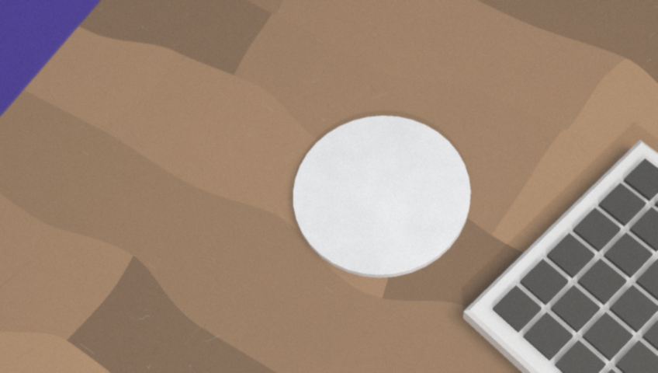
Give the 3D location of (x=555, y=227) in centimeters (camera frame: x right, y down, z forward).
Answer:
(11.1, 2.0, 45.9)

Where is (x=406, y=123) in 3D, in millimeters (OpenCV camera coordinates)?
(42, -34, 506)

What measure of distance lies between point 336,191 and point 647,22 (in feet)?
0.660

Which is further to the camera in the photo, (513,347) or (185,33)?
(185,33)

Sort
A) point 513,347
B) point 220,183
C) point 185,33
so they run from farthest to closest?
point 185,33
point 220,183
point 513,347

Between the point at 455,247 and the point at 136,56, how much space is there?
0.221 metres

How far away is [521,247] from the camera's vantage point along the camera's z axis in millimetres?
471

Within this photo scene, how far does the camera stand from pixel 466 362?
447 mm

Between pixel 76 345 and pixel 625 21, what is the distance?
0.346 m

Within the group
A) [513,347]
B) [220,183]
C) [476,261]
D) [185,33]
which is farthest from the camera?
[185,33]

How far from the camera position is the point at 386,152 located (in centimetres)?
49.9

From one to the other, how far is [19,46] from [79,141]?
1142 millimetres

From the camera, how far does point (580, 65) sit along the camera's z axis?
0.516 m

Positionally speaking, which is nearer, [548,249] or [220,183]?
[548,249]

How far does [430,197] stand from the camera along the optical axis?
0.484 m

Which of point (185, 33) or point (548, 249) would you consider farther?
point (185, 33)

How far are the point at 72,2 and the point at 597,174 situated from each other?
1.307 metres

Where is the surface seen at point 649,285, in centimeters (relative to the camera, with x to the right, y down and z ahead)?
(15.0, 4.6, 43.8)

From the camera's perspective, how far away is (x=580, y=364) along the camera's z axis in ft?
1.392

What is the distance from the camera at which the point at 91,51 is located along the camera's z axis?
555mm

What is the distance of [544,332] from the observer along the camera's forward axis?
0.433m

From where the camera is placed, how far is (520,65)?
1.706ft

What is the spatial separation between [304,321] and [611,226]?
157 mm
